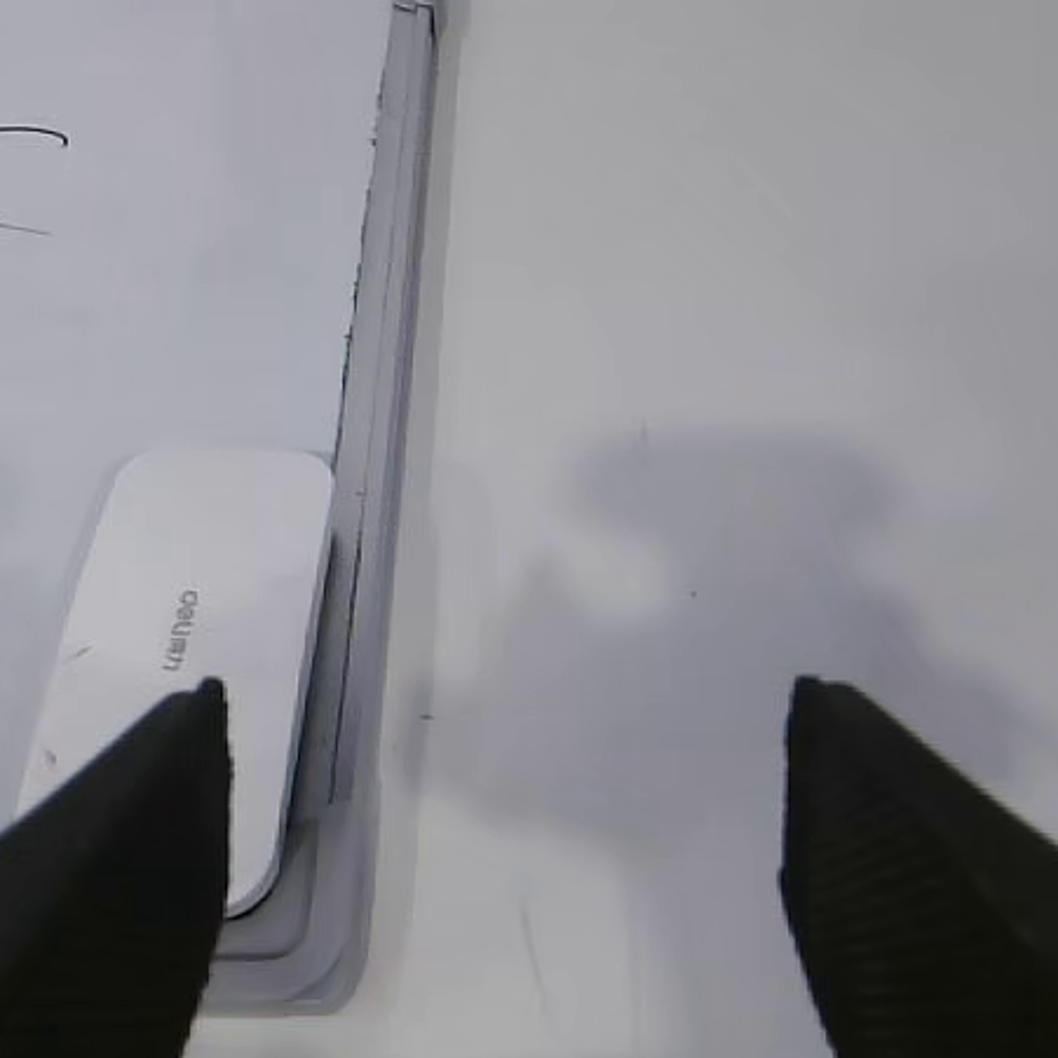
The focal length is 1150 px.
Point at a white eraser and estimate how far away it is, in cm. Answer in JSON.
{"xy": [205, 568], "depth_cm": 30.6}
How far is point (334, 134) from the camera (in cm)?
45.2
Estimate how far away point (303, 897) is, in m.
0.283
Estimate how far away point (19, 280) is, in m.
0.406
